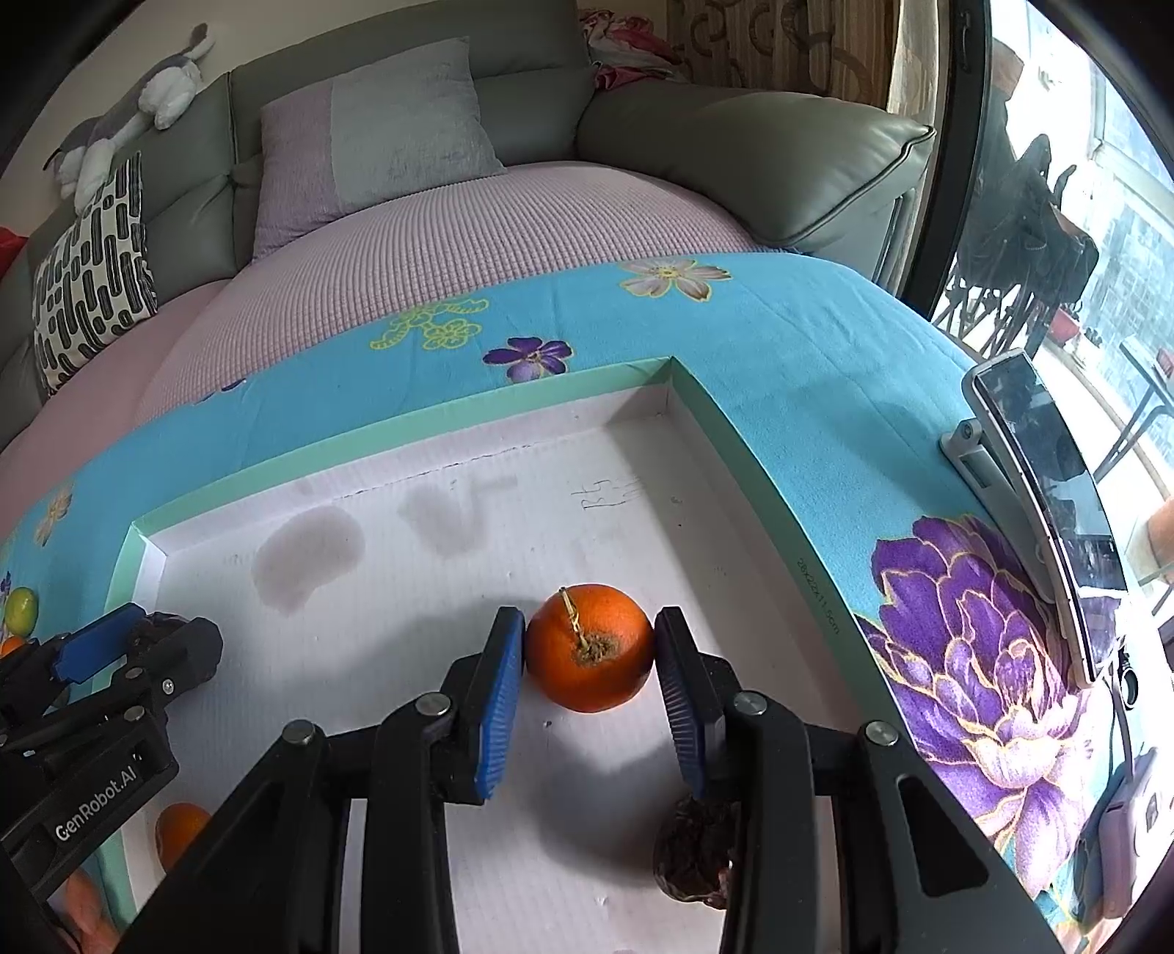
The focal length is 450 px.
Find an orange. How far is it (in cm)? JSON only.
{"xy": [588, 641], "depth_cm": 10.9}
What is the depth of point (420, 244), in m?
0.36
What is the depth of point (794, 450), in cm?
18.5
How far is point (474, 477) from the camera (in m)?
0.19
